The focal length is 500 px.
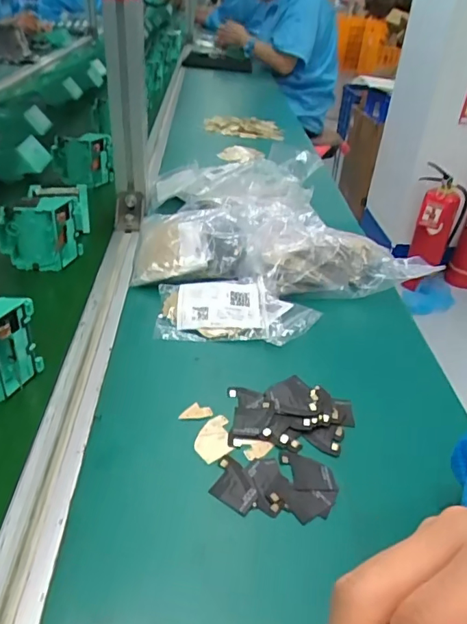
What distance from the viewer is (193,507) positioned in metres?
0.318

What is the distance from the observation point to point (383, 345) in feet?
1.552

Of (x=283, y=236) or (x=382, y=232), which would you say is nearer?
(x=283, y=236)

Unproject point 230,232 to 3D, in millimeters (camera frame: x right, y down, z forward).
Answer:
(-4, -91, 566)

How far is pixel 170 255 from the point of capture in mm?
526

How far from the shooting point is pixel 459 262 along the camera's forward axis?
1970 millimetres

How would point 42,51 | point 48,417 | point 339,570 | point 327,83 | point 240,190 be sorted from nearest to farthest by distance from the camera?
point 339,570, point 48,417, point 240,190, point 42,51, point 327,83

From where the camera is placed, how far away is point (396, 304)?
0.526 metres

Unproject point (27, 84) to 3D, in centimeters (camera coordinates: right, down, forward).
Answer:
(-46.2, -50.9, 111.0)

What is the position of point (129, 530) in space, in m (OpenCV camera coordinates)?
(-0.064, 0.133, 0.303)

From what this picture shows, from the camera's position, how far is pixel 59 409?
0.382 meters

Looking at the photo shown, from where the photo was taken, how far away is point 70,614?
266 millimetres

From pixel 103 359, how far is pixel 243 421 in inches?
5.43

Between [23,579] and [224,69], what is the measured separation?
5.967 ft

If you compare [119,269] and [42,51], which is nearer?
[119,269]

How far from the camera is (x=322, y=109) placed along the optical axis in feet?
6.591

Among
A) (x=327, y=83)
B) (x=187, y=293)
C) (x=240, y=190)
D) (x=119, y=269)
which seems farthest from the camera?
(x=327, y=83)

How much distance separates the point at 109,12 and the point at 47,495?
0.517 metres

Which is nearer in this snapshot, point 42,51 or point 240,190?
point 240,190

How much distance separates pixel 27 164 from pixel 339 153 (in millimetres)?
1630

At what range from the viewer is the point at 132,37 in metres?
0.561

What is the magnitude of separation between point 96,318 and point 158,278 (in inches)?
3.01

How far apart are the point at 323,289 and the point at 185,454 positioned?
26.3 centimetres
